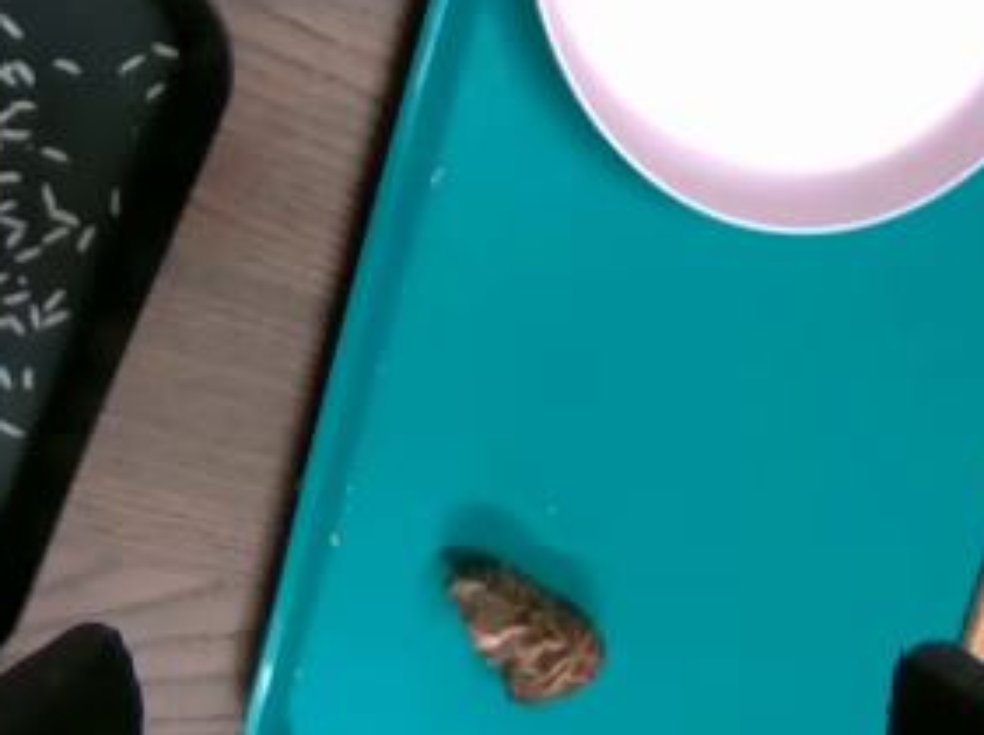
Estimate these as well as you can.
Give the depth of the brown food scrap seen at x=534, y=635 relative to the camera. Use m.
0.34 m
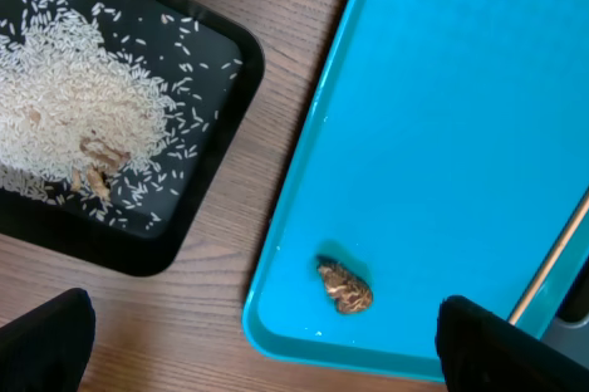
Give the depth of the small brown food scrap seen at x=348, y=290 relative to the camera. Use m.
0.33 m
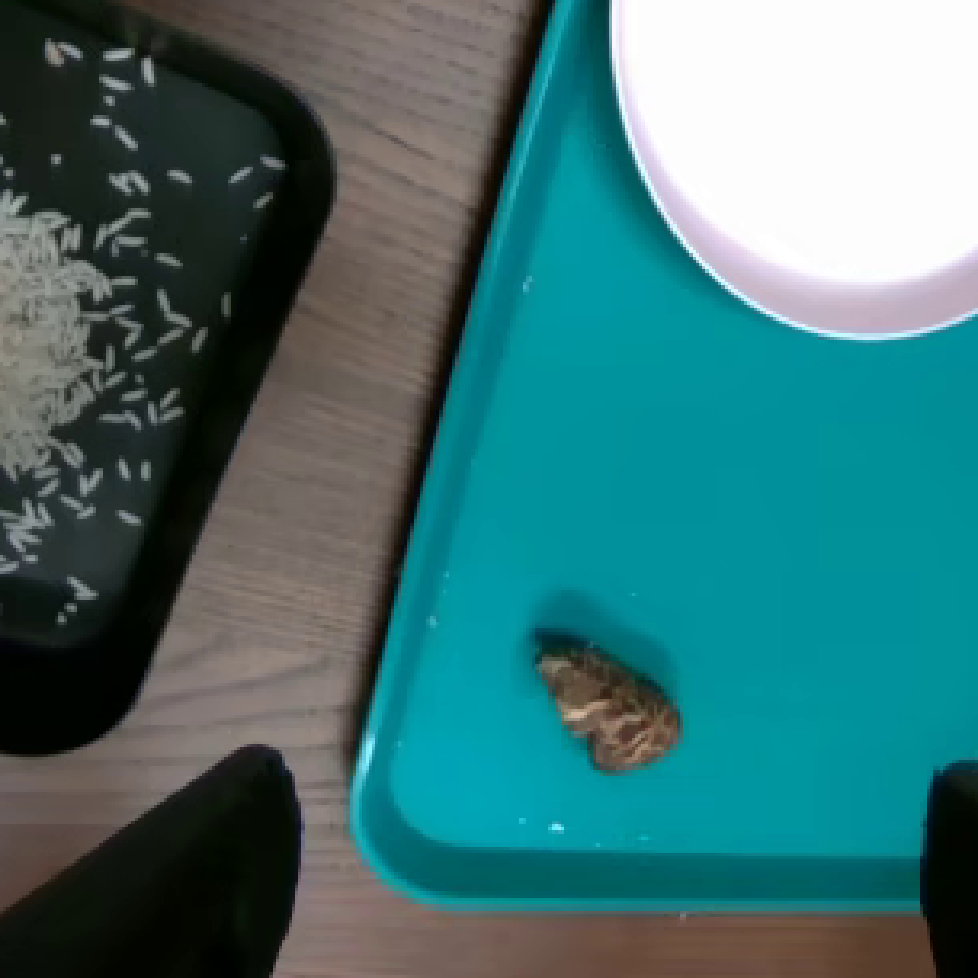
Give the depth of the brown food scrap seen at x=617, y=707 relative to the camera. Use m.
0.34 m
